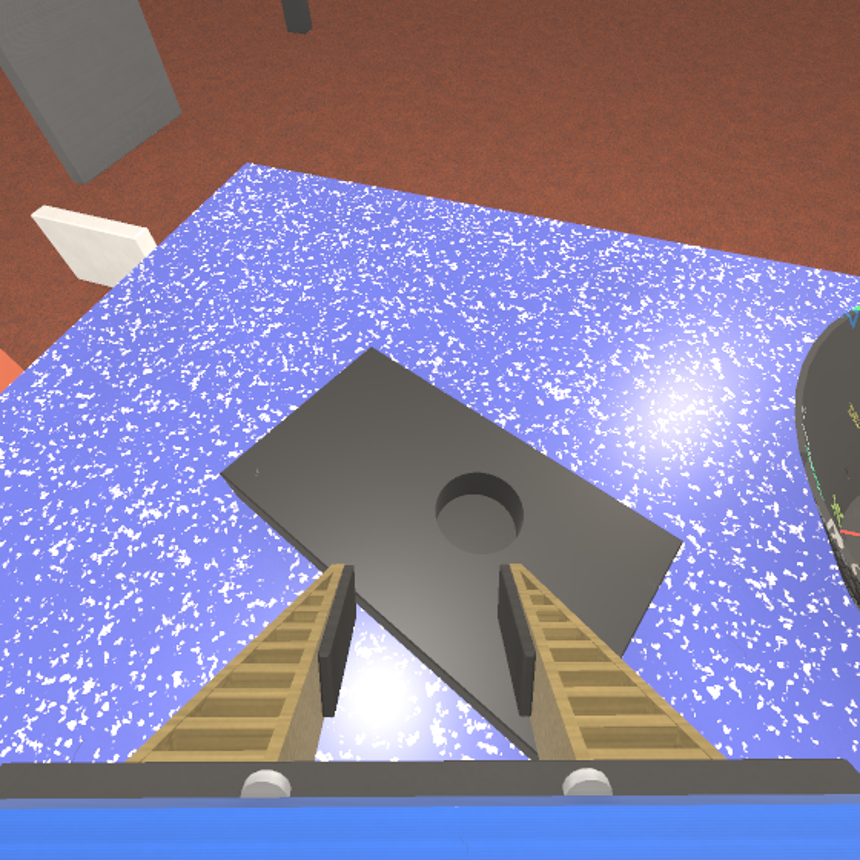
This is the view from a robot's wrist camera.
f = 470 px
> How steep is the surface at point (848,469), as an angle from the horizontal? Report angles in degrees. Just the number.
51
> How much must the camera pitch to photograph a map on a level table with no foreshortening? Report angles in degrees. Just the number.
34
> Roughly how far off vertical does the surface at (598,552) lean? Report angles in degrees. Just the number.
90
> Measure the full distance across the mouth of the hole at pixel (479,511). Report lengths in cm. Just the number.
2.5
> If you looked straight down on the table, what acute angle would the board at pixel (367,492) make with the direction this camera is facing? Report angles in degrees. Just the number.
51
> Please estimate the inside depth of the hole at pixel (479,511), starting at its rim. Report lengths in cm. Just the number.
1.5
